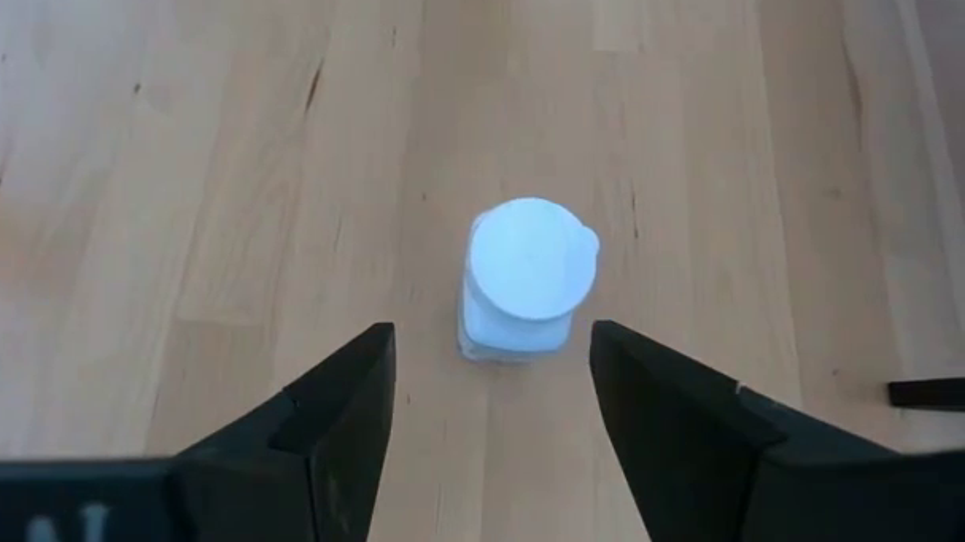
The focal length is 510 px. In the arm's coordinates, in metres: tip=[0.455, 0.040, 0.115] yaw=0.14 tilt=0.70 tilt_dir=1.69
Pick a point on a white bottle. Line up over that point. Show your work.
White bottle: at (531, 250)
Spot straight below the gripper: (472, 394)
Error right in the picture ≈ 0.014 m
Error up in the picture ≈ 0.035 m
Picture right, in the arm's axes = (cos(yaw), sin(yaw)) = (cos(0.14), sin(0.14)) = (0.990, 0.140)
Picture up, in the arm's axes = (-sin(yaw), cos(yaw)) = (-0.140, 0.990)
Move = error right × picture right + error up × picture up = 0.014 × (0.990, 0.140) + 0.035 × (-0.140, 0.990) = (0.009, 0.037) m
Target = tip + move = (0.455, 0.040) + (0.009, 0.037) = (0.464, 0.077) m
Distance to move = √(0.009² + 0.037²) = 0.038 m
Already lined up (within 0.02 m)? 0.038 ≥ 0.02, so no
